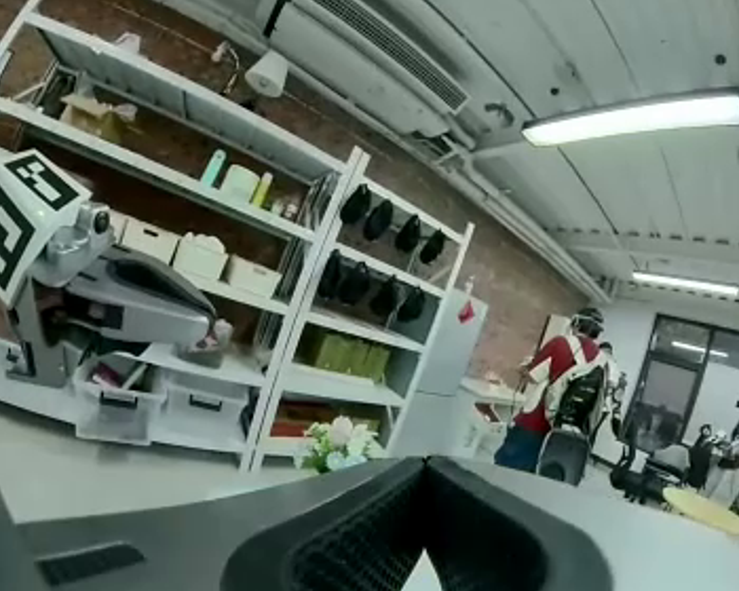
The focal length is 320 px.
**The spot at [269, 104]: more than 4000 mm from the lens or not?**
No

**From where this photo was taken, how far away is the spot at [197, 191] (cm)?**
150.3 cm

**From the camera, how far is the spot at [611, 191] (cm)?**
244.7 cm

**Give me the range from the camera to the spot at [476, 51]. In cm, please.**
172.8 cm

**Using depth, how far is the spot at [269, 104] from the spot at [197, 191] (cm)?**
114.2 cm

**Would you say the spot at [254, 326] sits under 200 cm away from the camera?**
No

